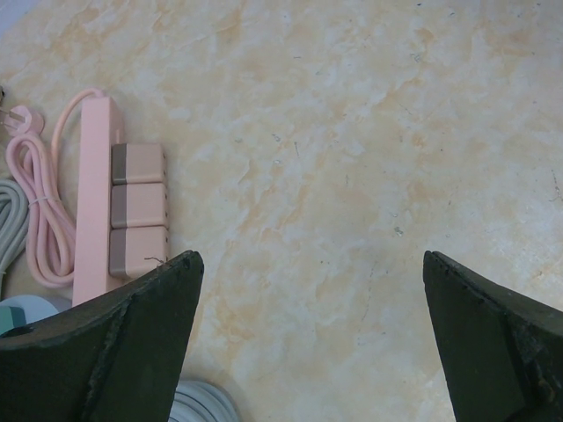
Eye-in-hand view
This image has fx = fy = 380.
Distance of the spot at pixel 400,344 from the lens in m? ~0.288 metres
0.16 metres — is the spot at pixel 377,278 closer than that to the camera? Yes or no? No
Is it more than 0.2 metres from the camera to the spot at pixel 256,240? Yes or no? Yes
Less than 0.2 metres from the camera: is that where the spot at pixel 474,200 is? Yes or no? No
I want to know how far the spot at pixel 383,125 is from the camera. (in m) ~0.342 metres
Out of the spot at pixel 139,21 and the spot at pixel 541,283, which one is the farther away? The spot at pixel 139,21
The spot at pixel 400,344 is how far from the spot at pixel 474,200 in m? ~0.131 metres
